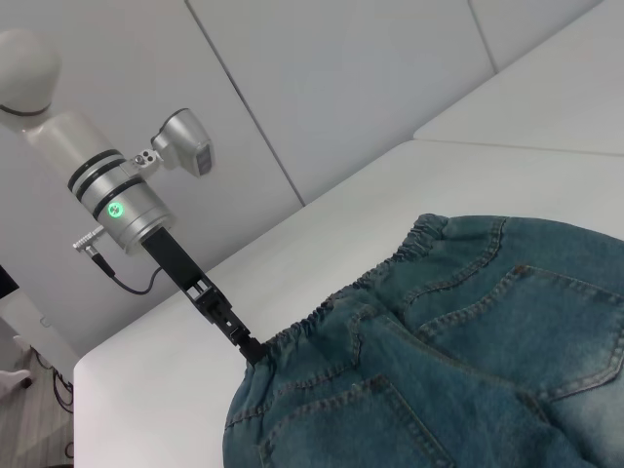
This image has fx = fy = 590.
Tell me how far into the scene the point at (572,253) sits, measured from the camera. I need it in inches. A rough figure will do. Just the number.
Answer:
18
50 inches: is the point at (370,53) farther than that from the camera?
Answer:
no
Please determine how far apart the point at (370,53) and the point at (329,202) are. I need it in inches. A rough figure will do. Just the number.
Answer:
9
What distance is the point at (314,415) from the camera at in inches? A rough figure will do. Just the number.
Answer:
18
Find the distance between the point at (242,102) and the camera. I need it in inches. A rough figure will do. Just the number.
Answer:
33
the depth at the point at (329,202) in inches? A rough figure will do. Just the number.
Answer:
34
